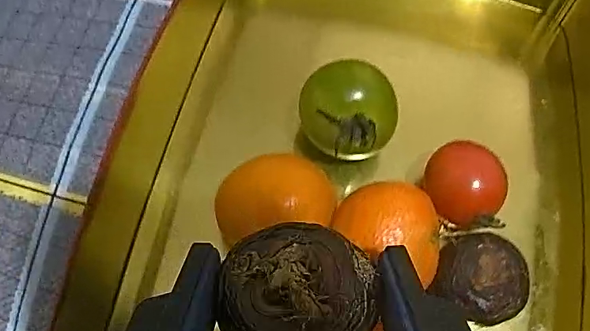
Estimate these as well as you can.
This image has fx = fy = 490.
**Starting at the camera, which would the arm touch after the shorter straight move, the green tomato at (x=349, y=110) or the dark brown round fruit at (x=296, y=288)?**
the dark brown round fruit

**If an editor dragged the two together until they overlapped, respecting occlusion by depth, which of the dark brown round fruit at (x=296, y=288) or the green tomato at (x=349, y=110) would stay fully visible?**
the dark brown round fruit

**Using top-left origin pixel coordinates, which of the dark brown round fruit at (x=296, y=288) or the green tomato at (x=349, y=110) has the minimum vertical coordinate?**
the green tomato

